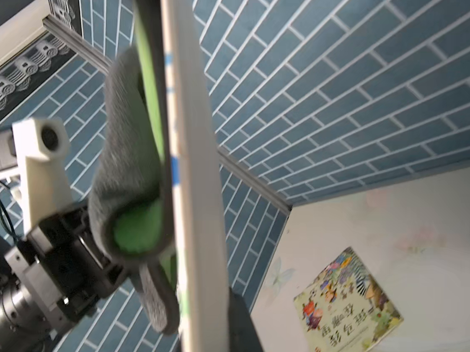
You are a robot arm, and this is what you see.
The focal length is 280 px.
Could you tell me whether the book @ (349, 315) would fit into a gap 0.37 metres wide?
yep
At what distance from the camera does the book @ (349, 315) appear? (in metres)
0.503 metres
